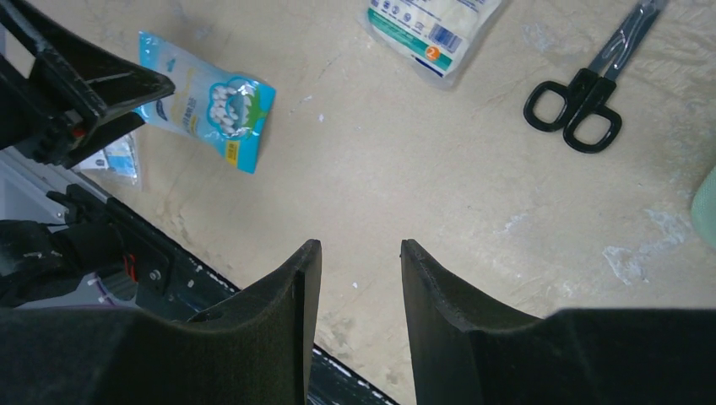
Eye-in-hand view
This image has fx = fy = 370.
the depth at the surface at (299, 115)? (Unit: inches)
Its depth is about 13.4 inches.

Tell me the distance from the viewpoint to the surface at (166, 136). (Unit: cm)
Its depth is about 41.6 centimetres.

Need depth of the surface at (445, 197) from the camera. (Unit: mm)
The camera is 307 millimetres from the surface at (445, 197).

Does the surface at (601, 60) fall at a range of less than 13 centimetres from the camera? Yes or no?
no

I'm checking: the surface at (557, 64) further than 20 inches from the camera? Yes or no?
no

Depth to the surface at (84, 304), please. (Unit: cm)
Close to 55.3 centimetres.

